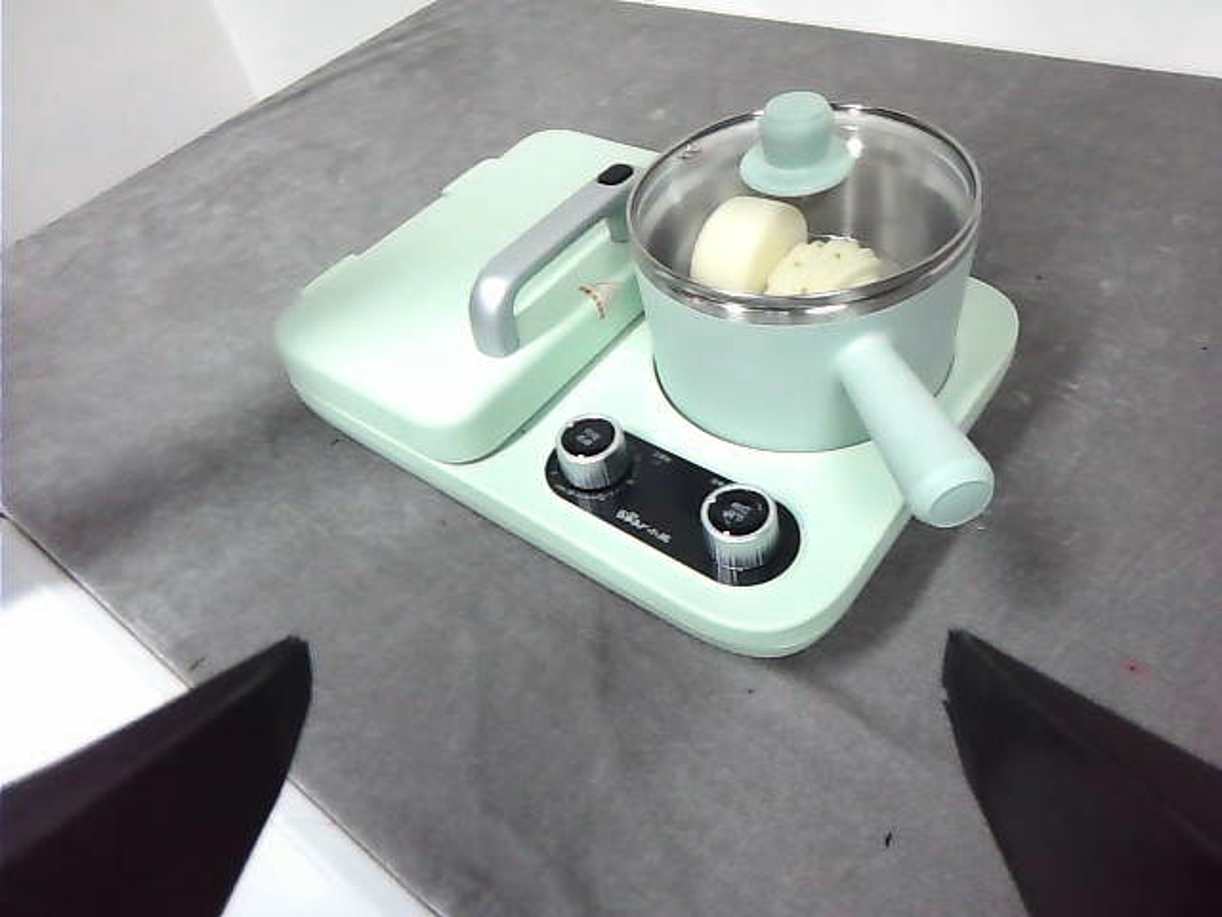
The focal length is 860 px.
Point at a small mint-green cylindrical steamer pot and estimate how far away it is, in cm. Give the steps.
Pixel: (842, 367)
Endpoints: (647, 318), (958, 306)
Apparent span = sqrt((958 - 647)^2 + (318 - 306)^2) = 311 px
Actual span: about 13.7 cm
Depth = focal length * actual span / apparent span = 860 * 13.7 / 311 = 37.9 cm
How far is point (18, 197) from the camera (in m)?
1.31
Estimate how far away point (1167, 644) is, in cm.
37.6
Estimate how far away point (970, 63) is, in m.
0.74
